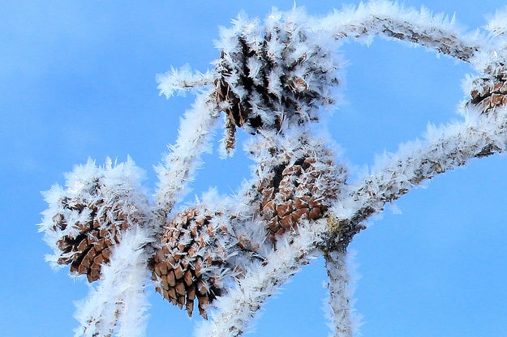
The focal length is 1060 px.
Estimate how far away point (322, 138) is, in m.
0.439
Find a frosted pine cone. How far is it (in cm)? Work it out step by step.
Pixel: (275, 72)
Edges: (216, 91), (333, 51)
Span in pixels = sqrt((333 - 216)**2 + (91 - 51)**2) = 124 px
Physical span ~ 5.2 cm
Distance from the camera = focal length * physical span / span in pixels = 1060 * 5.2 / 124 = 44.5 cm
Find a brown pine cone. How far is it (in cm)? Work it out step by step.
Pixel: (92, 215)
Edges: (60, 264), (130, 160)
Span in pixels = sqrt((130 - 60)**2 + (264 - 160)**2) = 125 px
Physical span ~ 5.5 cm
Distance from the camera = focal length * physical span / span in pixels = 1060 * 5.5 / 125 = 46.6 cm
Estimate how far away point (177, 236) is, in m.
0.443
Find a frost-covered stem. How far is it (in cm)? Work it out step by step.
Pixel: (184, 151)
Edges: (158, 213), (212, 93)
Span in pixels = sqrt((212 - 158)**2 + (213 - 93)**2) = 132 px
Physical span ~ 5.8 cm
Distance from the camera = focal length * physical span / span in pixels = 1060 * 5.8 / 132 = 46.6 cm
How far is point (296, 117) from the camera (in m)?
0.446
